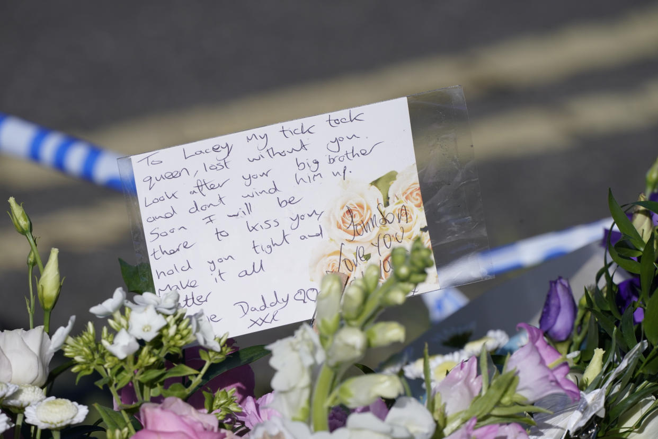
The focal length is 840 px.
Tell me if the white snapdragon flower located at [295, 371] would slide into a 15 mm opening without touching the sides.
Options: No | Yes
No
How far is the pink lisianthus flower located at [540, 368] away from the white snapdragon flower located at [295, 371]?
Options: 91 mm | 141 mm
91 mm
